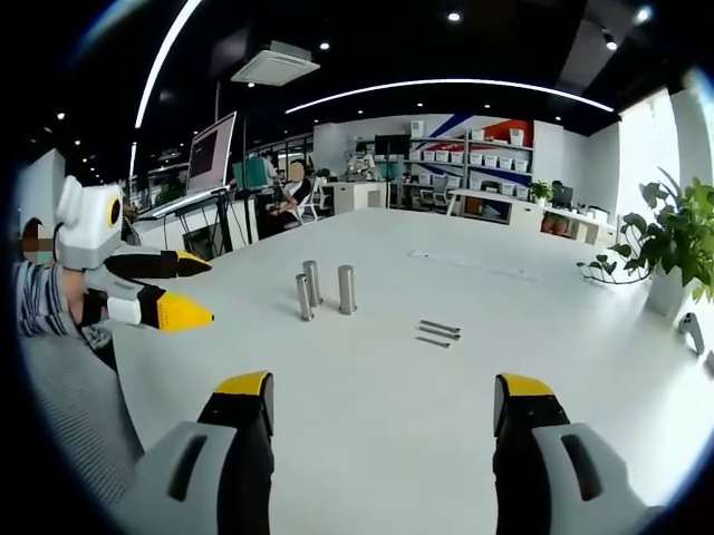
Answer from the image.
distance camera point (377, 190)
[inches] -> Approx. 157.2 inches
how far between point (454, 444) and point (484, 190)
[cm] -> Approx. 530.6 centimetres
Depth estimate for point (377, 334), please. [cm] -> Approx. 27.7 centimetres
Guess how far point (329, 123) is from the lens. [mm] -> Approx. 5468 millimetres
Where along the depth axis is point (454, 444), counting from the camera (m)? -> Approx. 0.143 metres
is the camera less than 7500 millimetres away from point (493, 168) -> Yes
